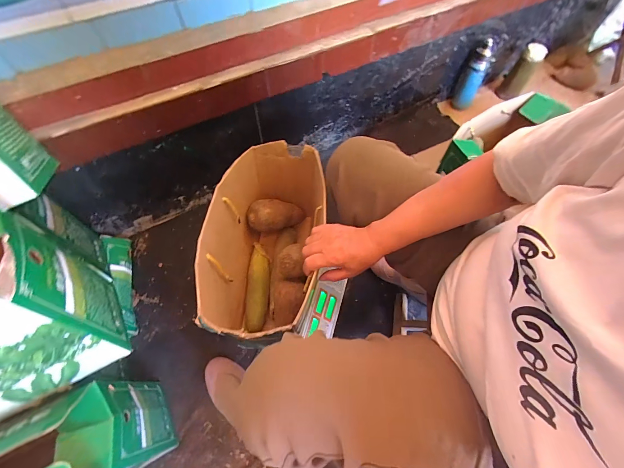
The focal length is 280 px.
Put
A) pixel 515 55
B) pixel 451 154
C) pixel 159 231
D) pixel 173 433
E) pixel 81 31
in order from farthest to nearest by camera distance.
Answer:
pixel 515 55
pixel 159 231
pixel 451 154
pixel 173 433
pixel 81 31

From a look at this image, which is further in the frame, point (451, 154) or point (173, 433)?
point (451, 154)

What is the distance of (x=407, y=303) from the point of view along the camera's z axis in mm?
770

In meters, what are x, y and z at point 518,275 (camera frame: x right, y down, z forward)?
(0.188, 0.037, 0.258)

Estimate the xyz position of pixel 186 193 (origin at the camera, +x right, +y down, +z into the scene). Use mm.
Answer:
(-366, -118, 832)

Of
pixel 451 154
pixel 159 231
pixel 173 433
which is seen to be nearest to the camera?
pixel 173 433

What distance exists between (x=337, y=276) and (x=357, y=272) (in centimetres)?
3.5

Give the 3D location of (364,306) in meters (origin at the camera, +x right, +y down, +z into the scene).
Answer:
(0.143, 0.196, 0.766)

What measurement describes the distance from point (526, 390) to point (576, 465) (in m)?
0.05

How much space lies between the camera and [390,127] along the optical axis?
1.09 meters

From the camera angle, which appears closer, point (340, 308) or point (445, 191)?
point (445, 191)

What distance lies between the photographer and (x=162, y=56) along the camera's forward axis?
1.723 ft

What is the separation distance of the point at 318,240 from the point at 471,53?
98.7 centimetres

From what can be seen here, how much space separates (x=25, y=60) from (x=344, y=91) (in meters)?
0.69

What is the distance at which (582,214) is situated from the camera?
21.8 cm

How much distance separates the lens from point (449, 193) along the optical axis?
0.39 m

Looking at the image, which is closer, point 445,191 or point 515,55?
point 445,191

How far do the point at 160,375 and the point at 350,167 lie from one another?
2.182 ft

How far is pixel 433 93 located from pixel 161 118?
0.94 metres

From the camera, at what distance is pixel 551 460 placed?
0.668 ft

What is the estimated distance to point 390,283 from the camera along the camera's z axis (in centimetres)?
79.1

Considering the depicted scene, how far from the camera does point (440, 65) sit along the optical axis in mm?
958

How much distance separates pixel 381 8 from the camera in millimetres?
683
